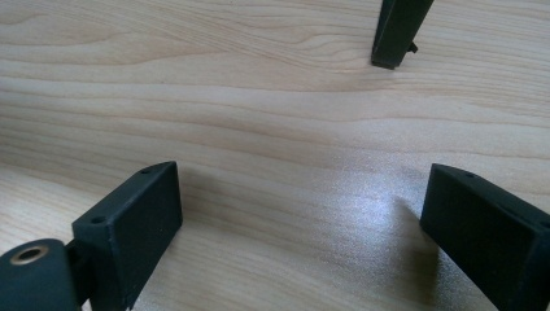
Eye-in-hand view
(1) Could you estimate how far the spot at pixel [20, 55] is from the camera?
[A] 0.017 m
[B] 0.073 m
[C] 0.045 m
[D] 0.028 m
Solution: B
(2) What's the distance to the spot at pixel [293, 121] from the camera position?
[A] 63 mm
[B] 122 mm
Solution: A
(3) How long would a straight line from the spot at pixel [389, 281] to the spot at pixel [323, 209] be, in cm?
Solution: 1.6 cm
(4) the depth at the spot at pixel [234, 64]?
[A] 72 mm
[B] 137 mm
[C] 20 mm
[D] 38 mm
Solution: A
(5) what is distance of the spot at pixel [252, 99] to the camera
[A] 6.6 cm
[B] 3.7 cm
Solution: A
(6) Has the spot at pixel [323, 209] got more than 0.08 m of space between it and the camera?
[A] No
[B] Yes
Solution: A
